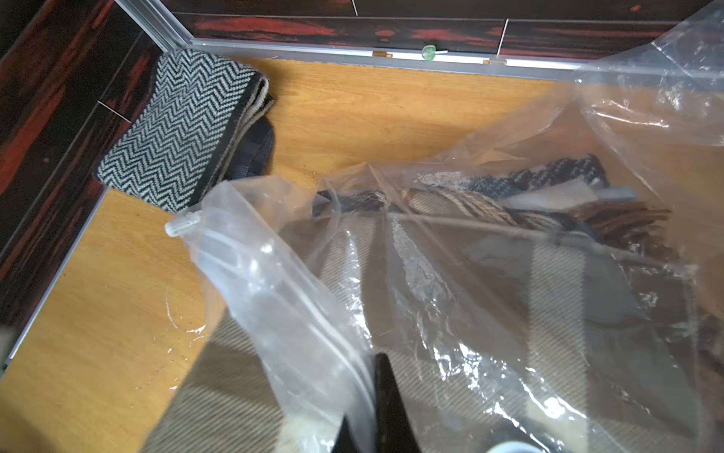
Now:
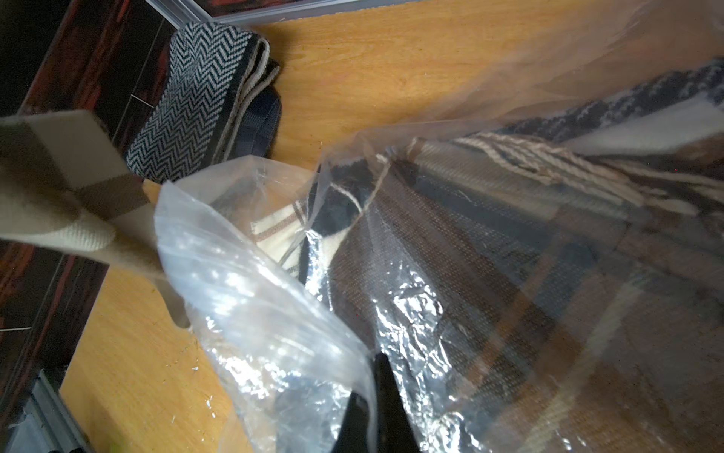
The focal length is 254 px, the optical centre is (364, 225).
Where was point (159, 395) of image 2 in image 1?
[125, 421]
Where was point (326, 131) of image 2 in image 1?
[319, 163]
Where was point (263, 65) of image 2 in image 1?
[262, 98]
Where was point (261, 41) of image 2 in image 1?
[263, 79]
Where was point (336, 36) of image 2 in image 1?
[328, 82]
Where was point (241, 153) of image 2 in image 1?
[236, 175]
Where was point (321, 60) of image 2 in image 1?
[313, 101]
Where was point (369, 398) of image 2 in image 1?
moved
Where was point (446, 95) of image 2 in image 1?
[422, 147]
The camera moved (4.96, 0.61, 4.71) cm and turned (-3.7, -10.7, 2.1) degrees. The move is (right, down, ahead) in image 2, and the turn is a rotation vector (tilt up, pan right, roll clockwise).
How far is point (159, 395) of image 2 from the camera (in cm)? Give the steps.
Match in image 1: (125, 421)
Lens distortion: small, but non-square pixels can throw off triangulation
Depth by eye ~ 35.8 cm
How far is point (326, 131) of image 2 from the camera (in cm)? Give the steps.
Match in image 1: (319, 163)
Lens distortion: small
With the camera's turn undone = (319, 163) rotated by (3.7, 10.7, -2.1) degrees = (364, 147)
Shift in x = 364 - 326 = 38 px
Pixels from centre = 364 - 364 = 0 px
Depth = (focal length * move right - pixels from centre * move ahead) / shift = (254 * 4.96 - 0 * 4.71) / 38 = (1259.84 - 0) / 38 = 1259.84 / 38 = 33.2 cm
